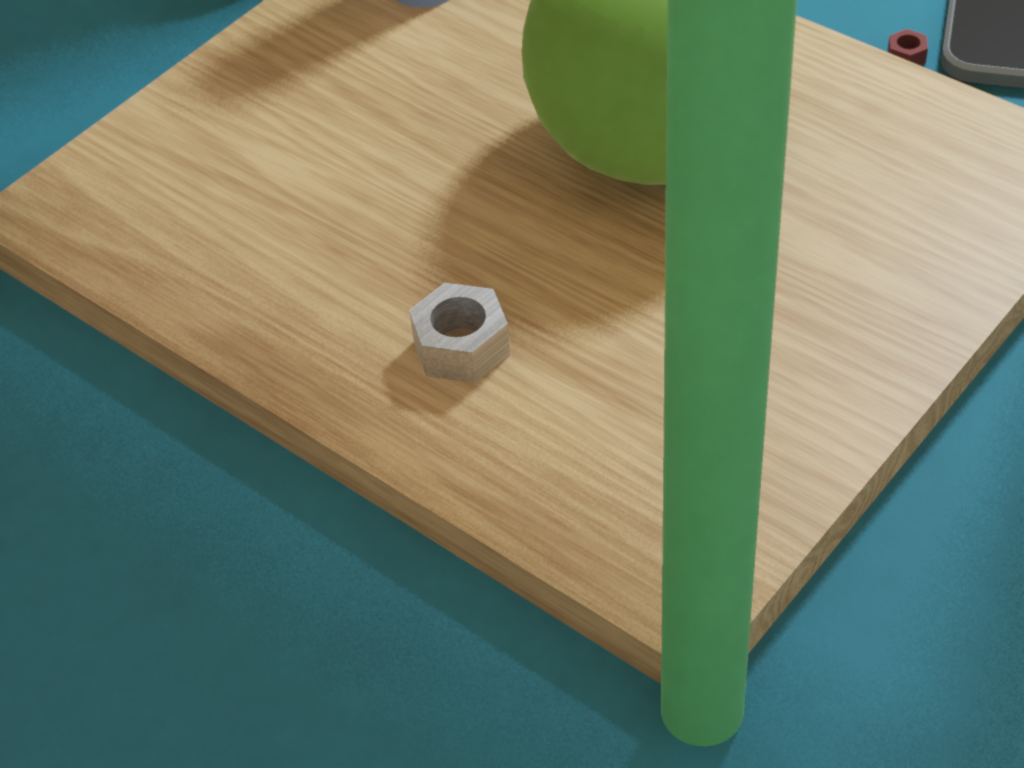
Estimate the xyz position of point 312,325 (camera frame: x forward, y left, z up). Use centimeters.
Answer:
(54.0, 6.0, 1.8)

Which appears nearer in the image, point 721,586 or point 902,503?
point 721,586

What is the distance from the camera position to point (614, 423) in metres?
0.508

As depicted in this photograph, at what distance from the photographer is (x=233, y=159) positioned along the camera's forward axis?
0.593 m

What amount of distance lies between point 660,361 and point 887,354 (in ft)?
0.215

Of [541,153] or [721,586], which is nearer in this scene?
[721,586]

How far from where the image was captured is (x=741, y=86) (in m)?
0.295

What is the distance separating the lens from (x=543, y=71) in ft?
1.762

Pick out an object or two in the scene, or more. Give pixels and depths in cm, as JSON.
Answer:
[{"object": "nut", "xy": [909, 46], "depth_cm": 63.2}]

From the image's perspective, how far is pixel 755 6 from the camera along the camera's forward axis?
0.930 ft

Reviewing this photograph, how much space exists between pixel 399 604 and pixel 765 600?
9.9 cm

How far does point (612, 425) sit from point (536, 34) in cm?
12.3

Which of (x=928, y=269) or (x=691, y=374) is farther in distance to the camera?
(x=928, y=269)

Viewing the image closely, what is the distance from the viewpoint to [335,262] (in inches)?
21.96

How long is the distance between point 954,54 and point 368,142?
20.4 centimetres

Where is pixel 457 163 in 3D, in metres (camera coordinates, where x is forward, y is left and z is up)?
(0.585, 0.018, 0.072)

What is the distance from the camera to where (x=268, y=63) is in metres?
0.626

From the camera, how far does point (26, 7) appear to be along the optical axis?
2.231 ft
